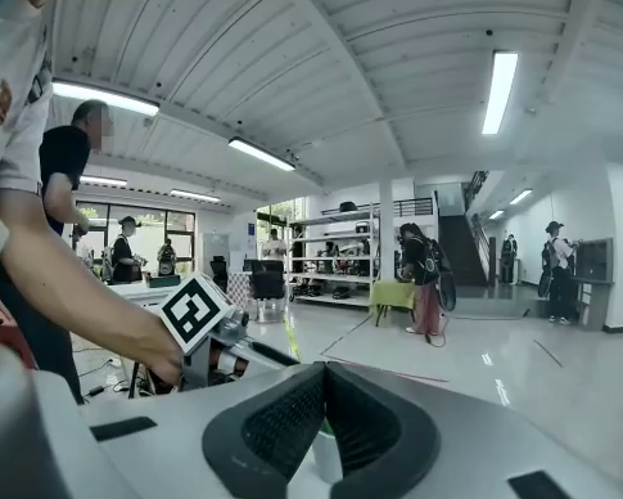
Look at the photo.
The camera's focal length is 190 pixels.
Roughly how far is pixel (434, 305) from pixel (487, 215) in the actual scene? About 5.20 m
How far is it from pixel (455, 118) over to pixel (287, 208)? About 4.83 m
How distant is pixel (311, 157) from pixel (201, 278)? About 3.74 m
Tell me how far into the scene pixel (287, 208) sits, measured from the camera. About 5.98 m
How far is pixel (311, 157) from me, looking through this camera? About 3.50 m
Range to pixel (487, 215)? About 4.77 m
